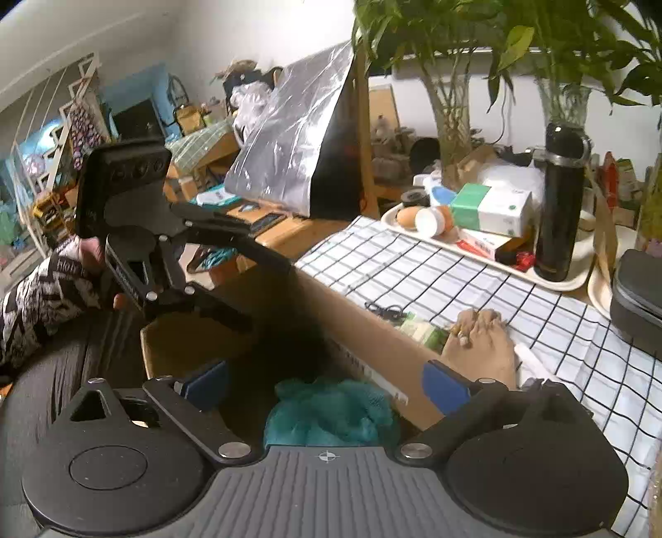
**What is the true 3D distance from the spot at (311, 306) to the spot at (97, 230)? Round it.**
20cm

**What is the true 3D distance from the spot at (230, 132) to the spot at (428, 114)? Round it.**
95cm

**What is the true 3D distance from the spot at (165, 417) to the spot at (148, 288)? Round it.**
13cm

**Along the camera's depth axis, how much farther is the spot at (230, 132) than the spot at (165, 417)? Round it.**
130cm

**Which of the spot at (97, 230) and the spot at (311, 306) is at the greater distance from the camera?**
the spot at (311, 306)

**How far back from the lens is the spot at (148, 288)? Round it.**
18cm

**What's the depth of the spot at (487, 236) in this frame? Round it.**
47cm

